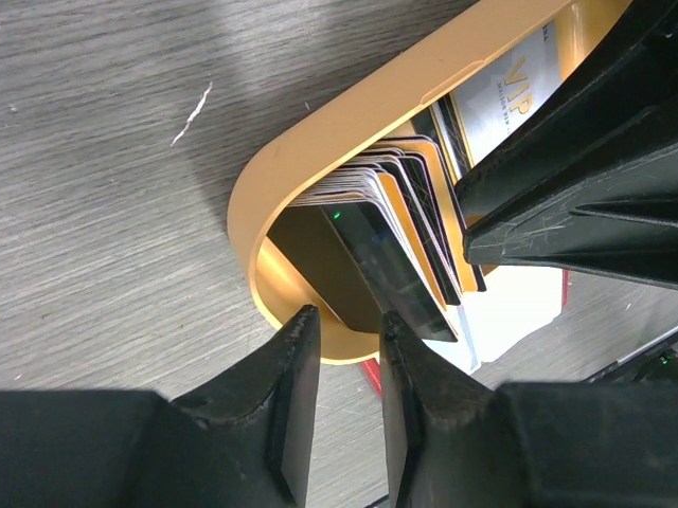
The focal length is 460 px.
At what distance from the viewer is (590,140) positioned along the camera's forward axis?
0.476ft

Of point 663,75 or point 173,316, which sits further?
point 173,316

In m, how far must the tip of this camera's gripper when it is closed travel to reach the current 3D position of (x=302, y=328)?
0.035

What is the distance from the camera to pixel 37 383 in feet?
0.629

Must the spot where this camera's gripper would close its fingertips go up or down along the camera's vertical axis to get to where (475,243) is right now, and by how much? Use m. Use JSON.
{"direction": "up", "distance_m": 0.022}

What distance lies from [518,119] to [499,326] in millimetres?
155

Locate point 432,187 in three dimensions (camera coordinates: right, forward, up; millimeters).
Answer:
(33, 162, 23)

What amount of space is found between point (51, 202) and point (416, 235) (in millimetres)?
125

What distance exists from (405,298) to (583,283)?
24.1 centimetres

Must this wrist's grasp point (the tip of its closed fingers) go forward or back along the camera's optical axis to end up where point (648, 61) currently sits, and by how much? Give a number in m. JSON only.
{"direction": "back", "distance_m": 0.022}

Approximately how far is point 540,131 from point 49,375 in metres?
0.211

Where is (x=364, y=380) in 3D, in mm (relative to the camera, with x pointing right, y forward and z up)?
(17, 294, -82)

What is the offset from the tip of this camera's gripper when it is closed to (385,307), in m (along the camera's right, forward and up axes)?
(0.016, 0.031, -0.002)

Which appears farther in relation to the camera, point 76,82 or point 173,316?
point 173,316

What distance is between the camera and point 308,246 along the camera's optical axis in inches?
6.82

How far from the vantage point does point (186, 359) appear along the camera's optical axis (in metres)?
0.219

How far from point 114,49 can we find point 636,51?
152mm

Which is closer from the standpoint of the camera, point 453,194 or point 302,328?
point 302,328

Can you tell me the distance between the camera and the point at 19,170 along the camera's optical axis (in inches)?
5.72

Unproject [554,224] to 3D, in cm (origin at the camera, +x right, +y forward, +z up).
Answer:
(6.4, 13.4, 0.9)

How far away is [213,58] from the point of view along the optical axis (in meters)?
0.150

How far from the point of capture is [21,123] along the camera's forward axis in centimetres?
13.8

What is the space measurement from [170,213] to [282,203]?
0.178ft

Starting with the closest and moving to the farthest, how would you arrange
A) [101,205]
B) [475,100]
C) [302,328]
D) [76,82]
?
[302,328] → [76,82] → [101,205] → [475,100]

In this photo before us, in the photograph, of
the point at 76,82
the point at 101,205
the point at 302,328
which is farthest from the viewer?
the point at 101,205

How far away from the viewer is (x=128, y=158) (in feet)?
0.514

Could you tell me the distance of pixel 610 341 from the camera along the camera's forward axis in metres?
0.445
